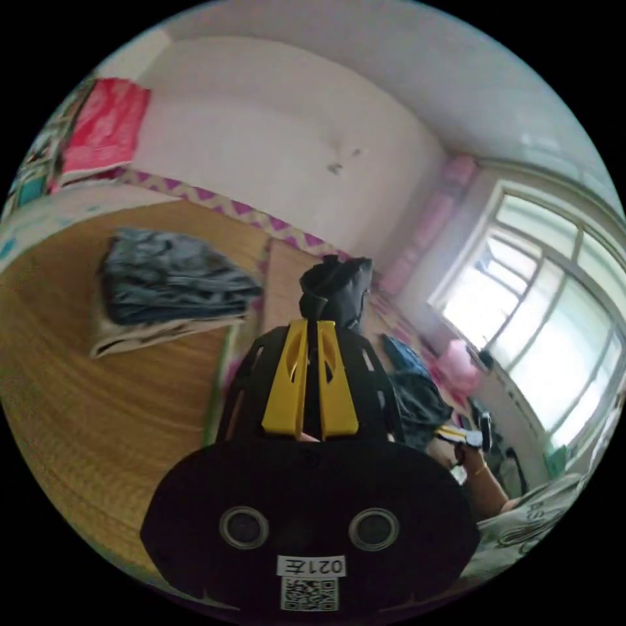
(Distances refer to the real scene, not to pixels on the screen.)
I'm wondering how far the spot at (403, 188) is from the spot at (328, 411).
2.26 m
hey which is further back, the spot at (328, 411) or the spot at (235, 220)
the spot at (235, 220)
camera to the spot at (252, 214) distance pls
1.46 m
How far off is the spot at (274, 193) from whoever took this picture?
1.40 m
